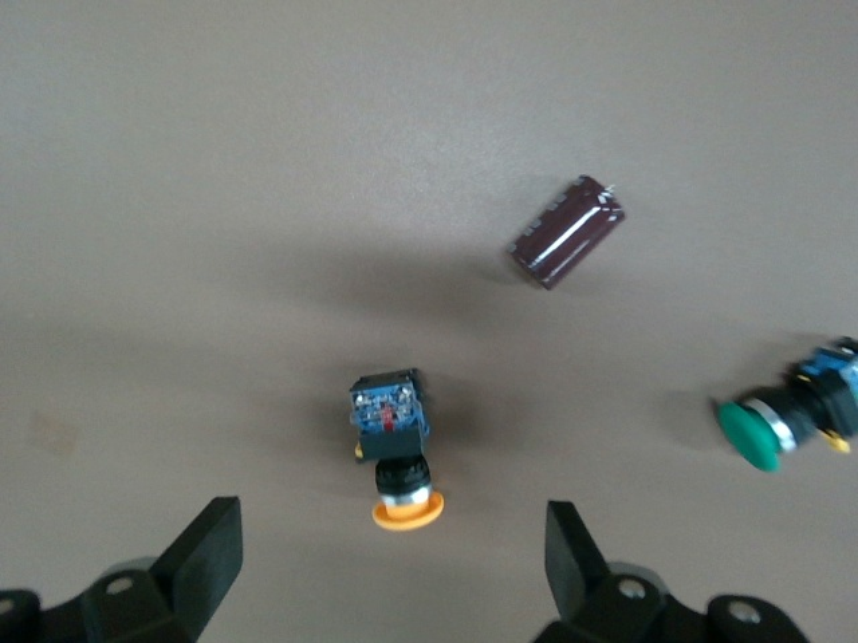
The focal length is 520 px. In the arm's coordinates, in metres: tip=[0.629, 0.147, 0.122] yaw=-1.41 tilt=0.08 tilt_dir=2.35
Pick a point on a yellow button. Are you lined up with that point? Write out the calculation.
Yellow button: at (397, 454)
Where the gripper would land: (422, 408)
Error right in the image ~ -0.013 m
Error up in the image ~ -0.023 m
Image right, in the arm's axes = (cos(yaw), sin(yaw)) = (cos(-1.41), sin(-1.41)) = (0.160, -0.987)
Image up, in the arm's axes = (-sin(yaw), cos(yaw)) = (0.987, 0.160)
Move = error right * image right + error up * image up = -0.013 * (0.160, -0.987) + (-0.023) * (0.987, 0.160) = (-0.025, 0.009) m
Goal = tip + move = (0.629, 0.147) + (-0.025, 0.009) = (0.604, 0.156) m
Distance to move = sqrt((-0.025)**2 + 0.009**2) = 0.027 m
Lined up (within 0.02 m)? 0.027 >= 0.02, so no
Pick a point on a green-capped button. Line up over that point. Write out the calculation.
Green-capped button: at (756, 429)
Where the gripper would land: (422, 408)
Error right in the image ~ 0.165 m
Error up in the image ~ -0.008 m
Image right, in the arm's axes = (cos(yaw), sin(yaw)) = (cos(-1.41), sin(-1.41)) = (0.160, -0.987)
Image up, in the arm's axes = (-sin(yaw), cos(yaw)) = (0.987, 0.160)
Move = error right * image right + error up * image up = 0.165 * (0.160, -0.987) + (-0.008) * (0.987, 0.160) = (0.019, -0.164) m
Goal = tip + move = (0.629, 0.147) + (0.019, -0.164) = (0.648, -0.017) m
Distance to move = sqrt(0.019**2 + (-0.164)**2) = 0.165 m
Lined up already (within 0.02 m)? 0.165 >= 0.02, so no
